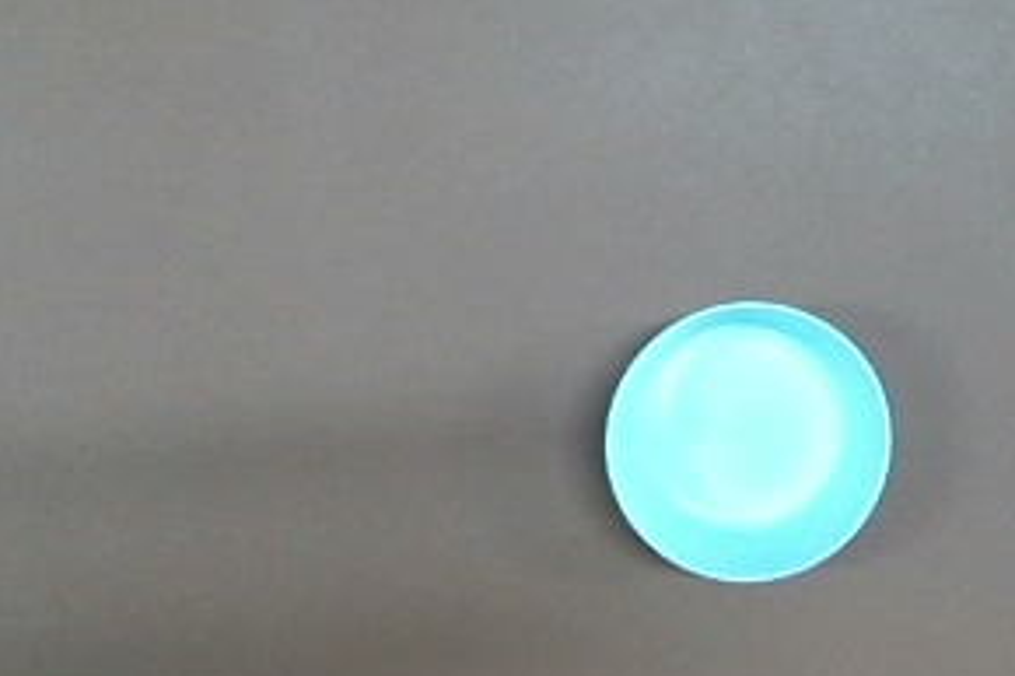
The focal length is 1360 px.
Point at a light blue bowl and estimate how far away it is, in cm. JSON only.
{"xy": [747, 429], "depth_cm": 61.4}
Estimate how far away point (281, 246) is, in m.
0.607
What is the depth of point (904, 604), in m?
0.631
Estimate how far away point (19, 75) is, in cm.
59.5
